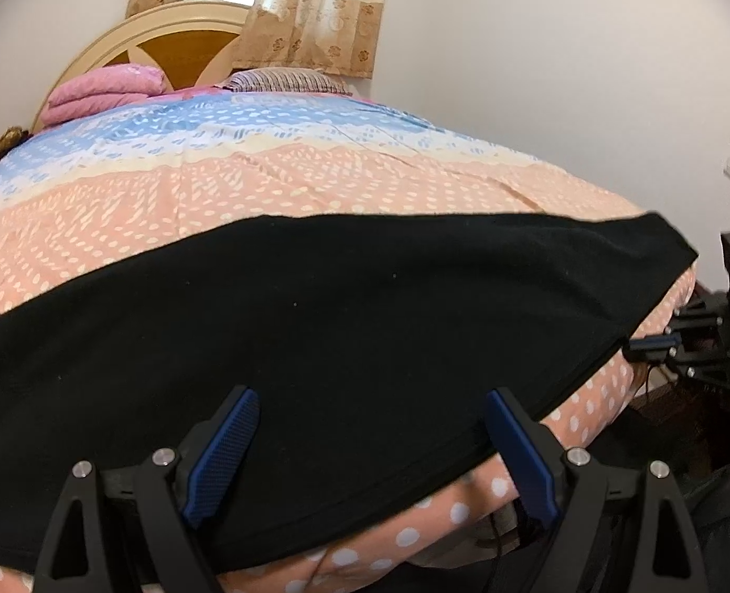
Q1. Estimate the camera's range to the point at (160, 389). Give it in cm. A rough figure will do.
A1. 10cm

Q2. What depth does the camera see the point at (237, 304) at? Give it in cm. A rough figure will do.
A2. 14cm

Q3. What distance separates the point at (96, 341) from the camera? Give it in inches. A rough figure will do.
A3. 4in

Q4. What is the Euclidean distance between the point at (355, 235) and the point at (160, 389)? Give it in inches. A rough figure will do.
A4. 5in

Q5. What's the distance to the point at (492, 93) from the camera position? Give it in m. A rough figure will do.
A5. 1.17m

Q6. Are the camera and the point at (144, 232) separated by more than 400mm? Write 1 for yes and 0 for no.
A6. 0

